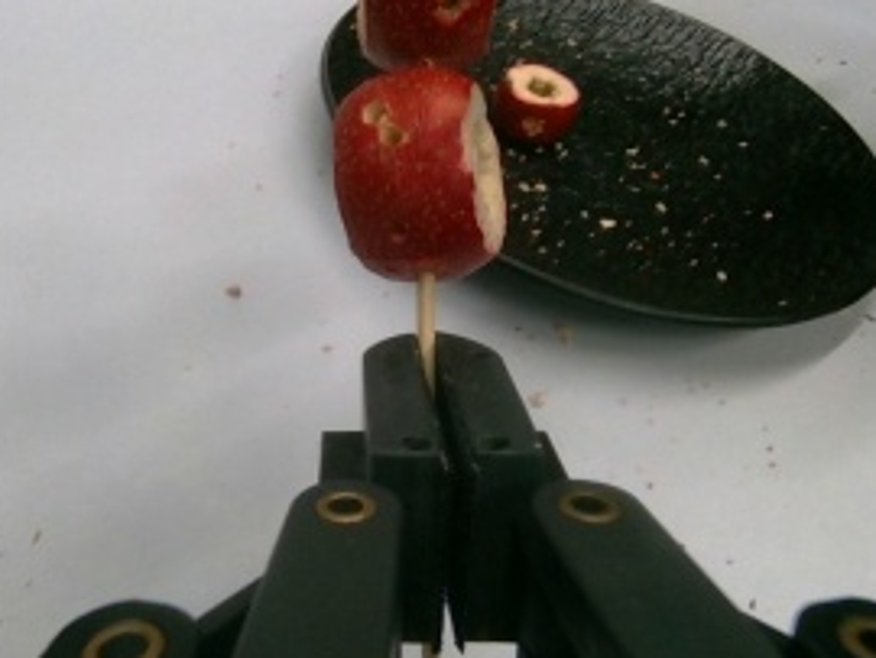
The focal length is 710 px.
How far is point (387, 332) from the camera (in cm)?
20.0
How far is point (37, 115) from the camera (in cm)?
23.8
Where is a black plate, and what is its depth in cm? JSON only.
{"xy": [705, 212], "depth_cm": 24.4}
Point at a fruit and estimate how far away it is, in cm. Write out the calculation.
Location: (416, 163)
Edges: (420, 66), (420, 277)
Size in the image = 277 − 66 = 211 px
Actual size ≈ 2.7 cm
Depth = focal length × actual size ÷ size in the image = 710 × 2.7 ÷ 211 = 9.1 cm
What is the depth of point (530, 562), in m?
0.07
